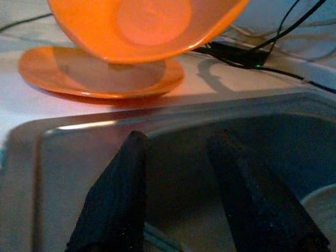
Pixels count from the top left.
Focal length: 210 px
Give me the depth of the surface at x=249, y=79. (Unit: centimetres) About 38.2 centimetres
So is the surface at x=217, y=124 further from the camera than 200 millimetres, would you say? Yes
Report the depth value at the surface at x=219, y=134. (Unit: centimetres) About 9.4 centimetres
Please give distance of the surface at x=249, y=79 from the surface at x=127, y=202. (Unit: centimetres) About 37.4 centimetres
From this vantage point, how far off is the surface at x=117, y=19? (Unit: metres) About 0.245 metres
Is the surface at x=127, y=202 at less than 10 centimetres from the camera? Yes
